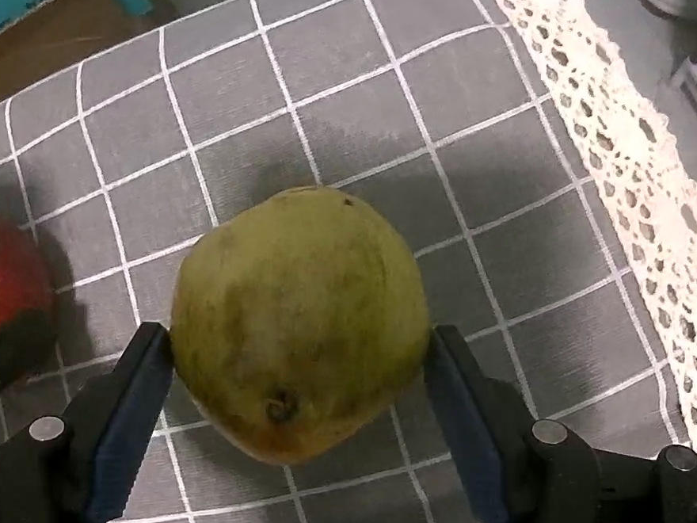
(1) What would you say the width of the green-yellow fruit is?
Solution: About 5.8 centimeters
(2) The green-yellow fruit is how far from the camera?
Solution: About 9.4 centimeters
